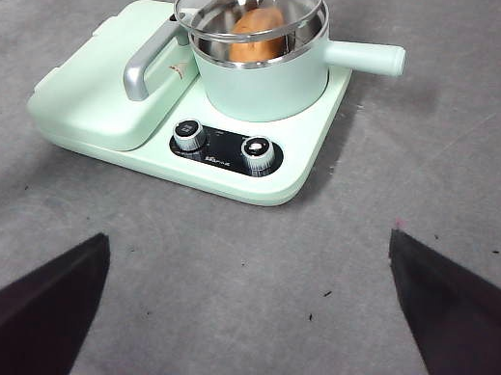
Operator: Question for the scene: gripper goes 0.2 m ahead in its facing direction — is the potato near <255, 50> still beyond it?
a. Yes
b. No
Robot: a.
